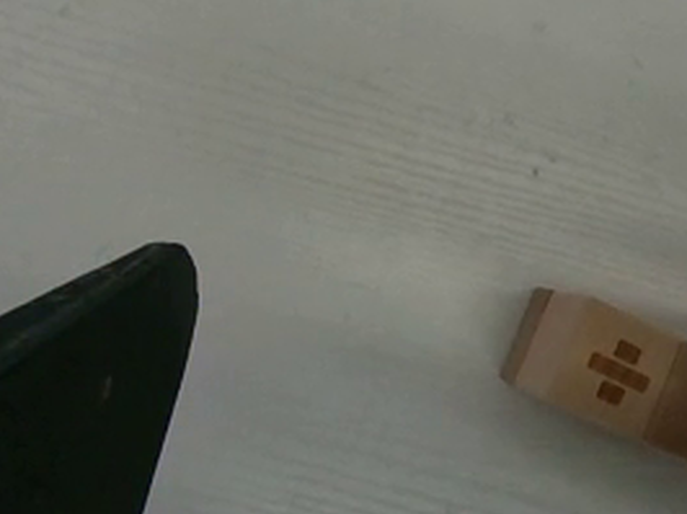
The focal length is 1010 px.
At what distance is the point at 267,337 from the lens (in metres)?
0.29

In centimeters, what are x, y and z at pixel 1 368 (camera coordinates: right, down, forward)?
(-3.2, 1.0, 10.4)

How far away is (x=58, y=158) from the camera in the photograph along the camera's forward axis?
28.6cm

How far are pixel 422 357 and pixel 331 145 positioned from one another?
6.7cm

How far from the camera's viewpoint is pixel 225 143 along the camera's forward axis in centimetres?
29.2

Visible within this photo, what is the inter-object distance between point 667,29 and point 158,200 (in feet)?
0.54

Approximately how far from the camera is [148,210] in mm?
289

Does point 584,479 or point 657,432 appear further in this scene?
point 584,479

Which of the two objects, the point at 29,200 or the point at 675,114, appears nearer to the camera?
the point at 29,200

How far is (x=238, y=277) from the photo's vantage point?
29.3 cm

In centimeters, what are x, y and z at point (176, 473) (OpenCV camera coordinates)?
(-4.3, 5.8, 29.2)

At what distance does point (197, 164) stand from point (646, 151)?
0.14m

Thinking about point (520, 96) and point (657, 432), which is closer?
point (657, 432)

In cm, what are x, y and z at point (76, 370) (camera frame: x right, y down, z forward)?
(-2.8, 1.2, 11.8)

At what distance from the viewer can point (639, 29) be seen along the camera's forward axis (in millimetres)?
310

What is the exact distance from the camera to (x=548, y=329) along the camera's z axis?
0.944 feet

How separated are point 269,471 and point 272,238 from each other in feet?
0.21

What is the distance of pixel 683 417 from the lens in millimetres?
276

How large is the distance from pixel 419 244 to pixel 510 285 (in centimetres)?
3.1

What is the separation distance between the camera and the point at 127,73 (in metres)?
0.29

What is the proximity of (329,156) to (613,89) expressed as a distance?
93 millimetres
